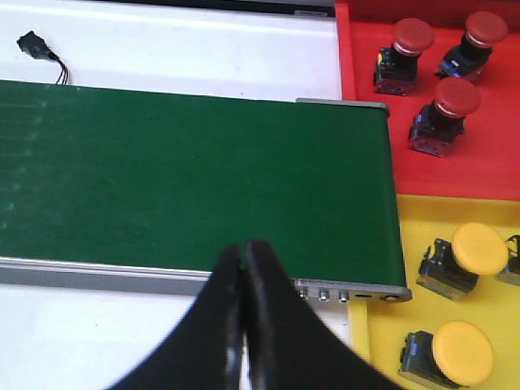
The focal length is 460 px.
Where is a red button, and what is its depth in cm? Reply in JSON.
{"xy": [457, 94], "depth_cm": 38.8}
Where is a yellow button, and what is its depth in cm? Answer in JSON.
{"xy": [461, 347], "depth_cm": 28.5}
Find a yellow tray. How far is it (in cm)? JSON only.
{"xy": [510, 312], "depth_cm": 37.0}
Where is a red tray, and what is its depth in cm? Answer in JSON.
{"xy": [496, 162], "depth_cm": 44.4}
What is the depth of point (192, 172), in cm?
35.5
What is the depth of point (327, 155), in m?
0.366
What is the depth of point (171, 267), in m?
0.317
